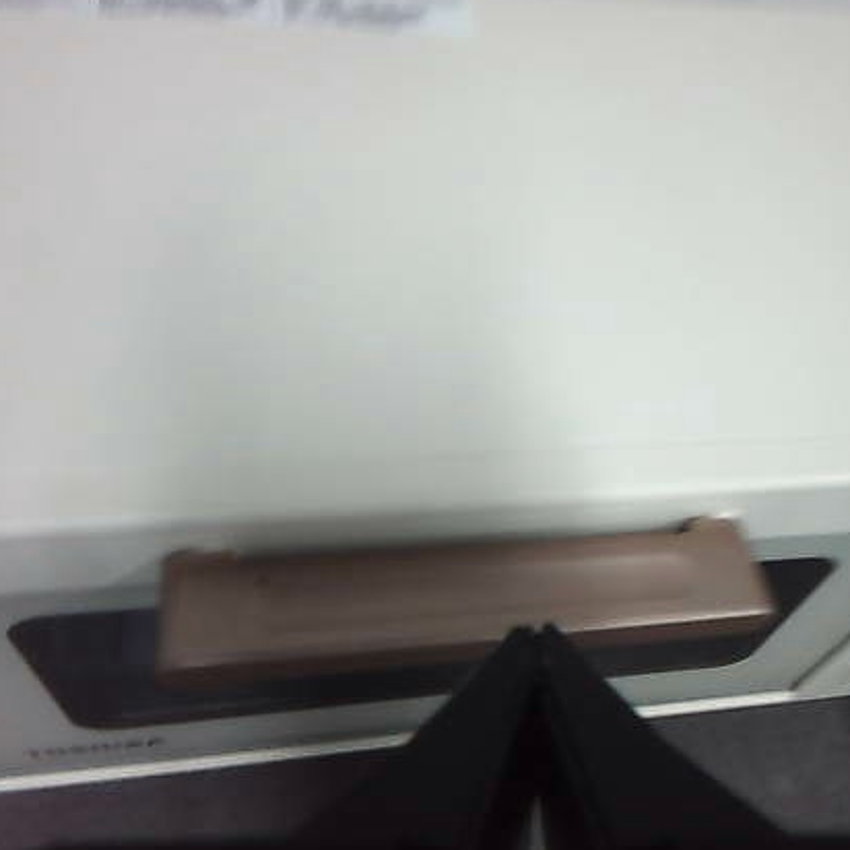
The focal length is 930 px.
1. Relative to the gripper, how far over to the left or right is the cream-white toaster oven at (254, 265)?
left: 0.072 m
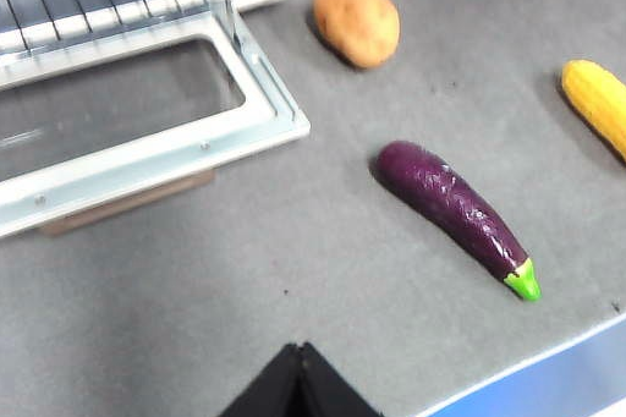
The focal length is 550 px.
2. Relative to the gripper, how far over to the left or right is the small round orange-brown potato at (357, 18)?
right: 0.051 m
